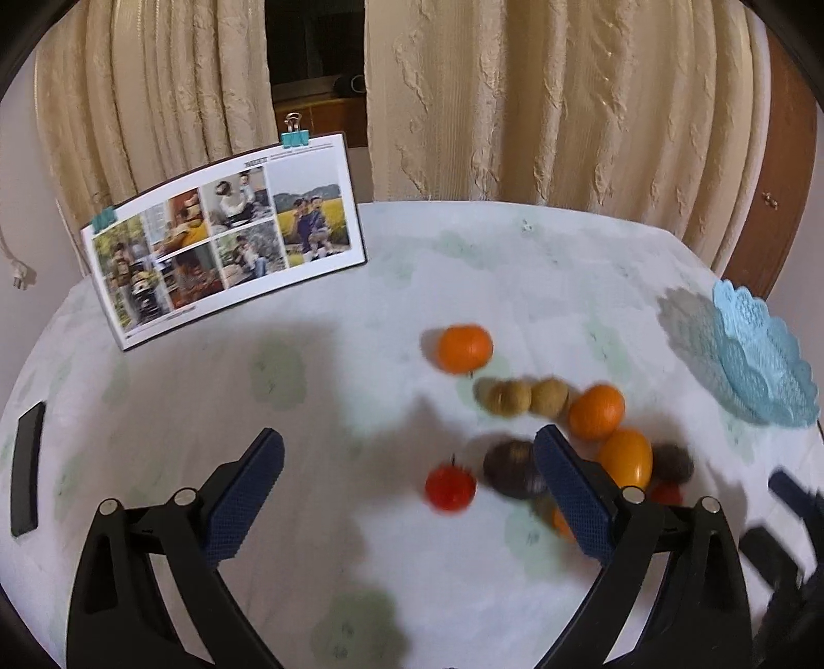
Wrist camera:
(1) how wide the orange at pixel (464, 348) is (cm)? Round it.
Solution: Approximately 4 cm.
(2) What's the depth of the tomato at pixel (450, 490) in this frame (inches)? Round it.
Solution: Its depth is about 6 in.
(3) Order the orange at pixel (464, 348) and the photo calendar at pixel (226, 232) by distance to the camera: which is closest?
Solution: The orange sits closer.
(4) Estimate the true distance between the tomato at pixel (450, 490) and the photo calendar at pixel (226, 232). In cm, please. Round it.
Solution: I'd say 28 cm.
